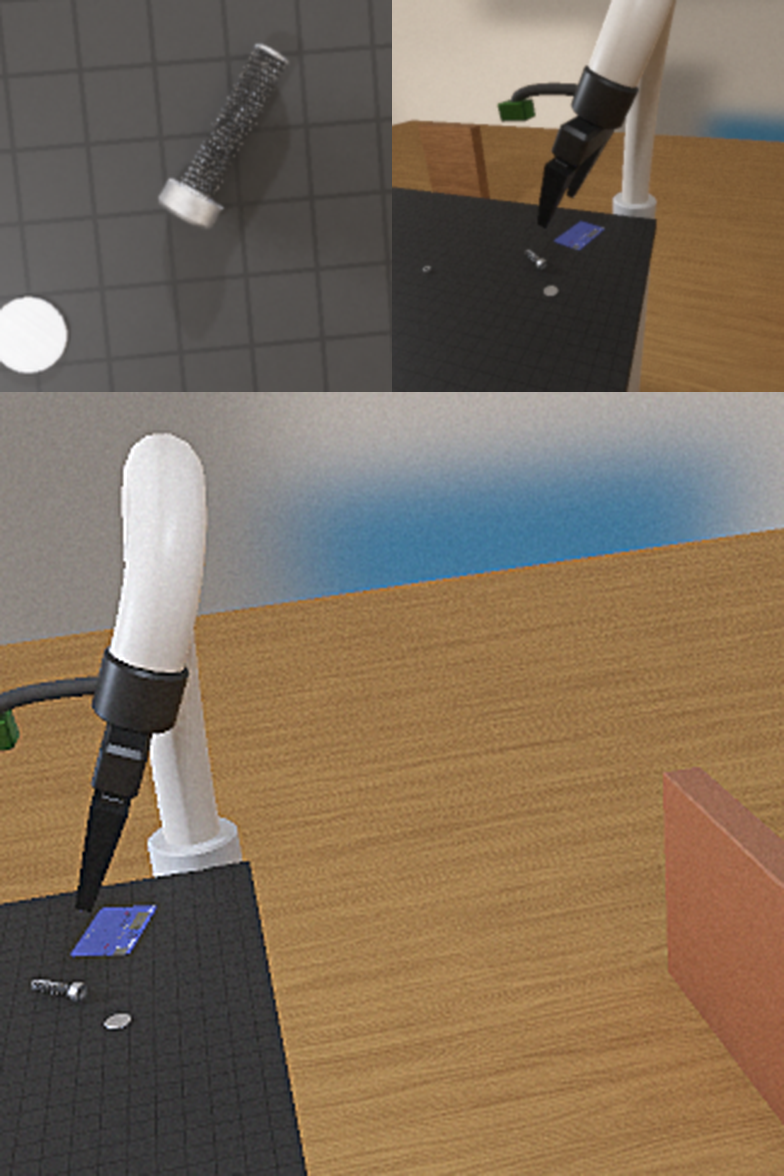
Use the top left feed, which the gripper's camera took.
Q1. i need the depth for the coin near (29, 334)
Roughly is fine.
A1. 22 cm, roughly.

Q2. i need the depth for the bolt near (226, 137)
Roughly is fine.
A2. 21 cm, roughly.

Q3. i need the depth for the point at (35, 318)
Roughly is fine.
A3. 22 cm, roughly.

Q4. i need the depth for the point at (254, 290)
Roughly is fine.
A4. 23 cm, roughly.

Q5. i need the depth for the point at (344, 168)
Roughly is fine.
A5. 22 cm, roughly.

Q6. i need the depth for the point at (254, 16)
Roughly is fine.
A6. 22 cm, roughly.

